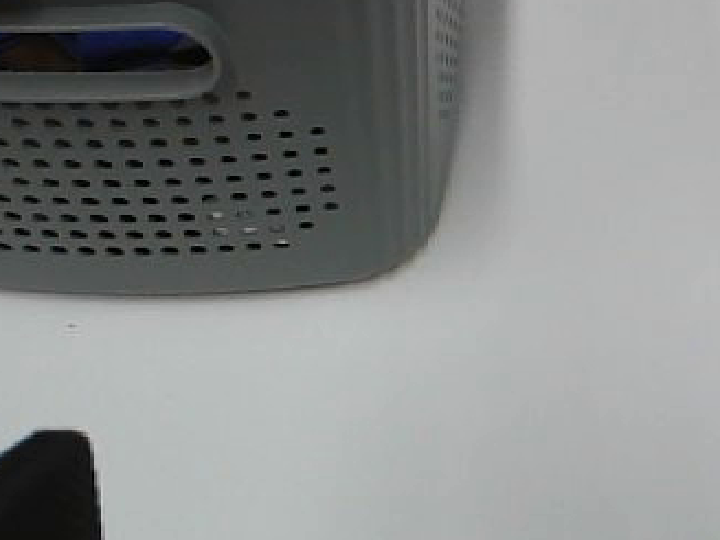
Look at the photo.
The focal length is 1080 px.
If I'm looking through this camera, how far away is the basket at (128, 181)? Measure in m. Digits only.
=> 0.377
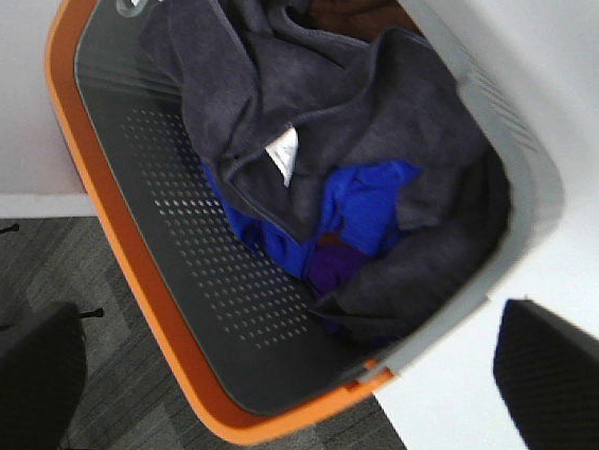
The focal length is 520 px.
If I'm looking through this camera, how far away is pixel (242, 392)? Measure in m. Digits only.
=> 0.374
